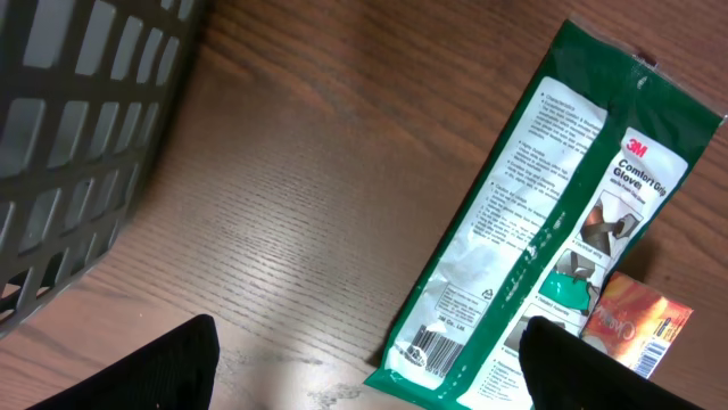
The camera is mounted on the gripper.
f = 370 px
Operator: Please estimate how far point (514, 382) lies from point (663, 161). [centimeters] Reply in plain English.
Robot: The distance of point (514, 382) from point (663, 161) is about 19.5 centimeters.
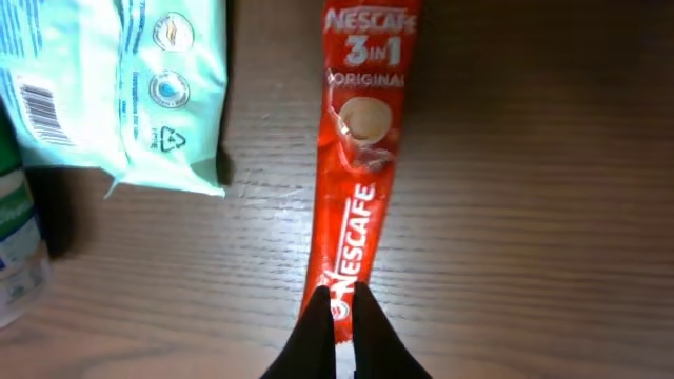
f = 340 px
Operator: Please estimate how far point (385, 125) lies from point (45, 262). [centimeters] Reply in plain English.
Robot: The distance of point (385, 125) from point (45, 262) is about 15.9 centimeters.
